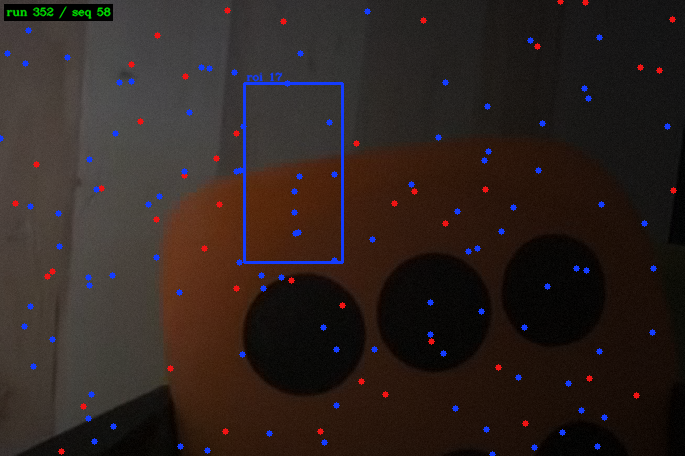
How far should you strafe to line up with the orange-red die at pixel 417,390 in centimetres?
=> left 0.3 centimetres
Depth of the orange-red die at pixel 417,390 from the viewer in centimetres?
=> 9.6 centimetres
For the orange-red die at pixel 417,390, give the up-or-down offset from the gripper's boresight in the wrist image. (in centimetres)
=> up 1.0 centimetres
